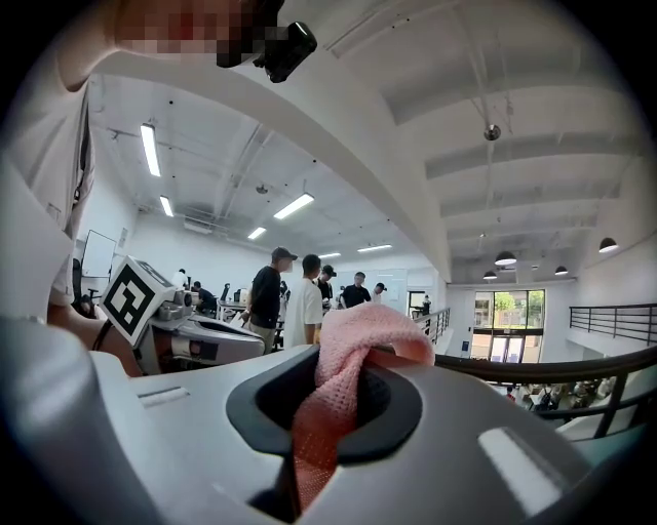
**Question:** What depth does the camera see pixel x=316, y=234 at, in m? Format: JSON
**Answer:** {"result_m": 6.77}

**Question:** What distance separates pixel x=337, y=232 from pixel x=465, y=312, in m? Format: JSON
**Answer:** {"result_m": 6.80}

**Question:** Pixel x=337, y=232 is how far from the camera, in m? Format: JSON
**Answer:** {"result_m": 6.38}

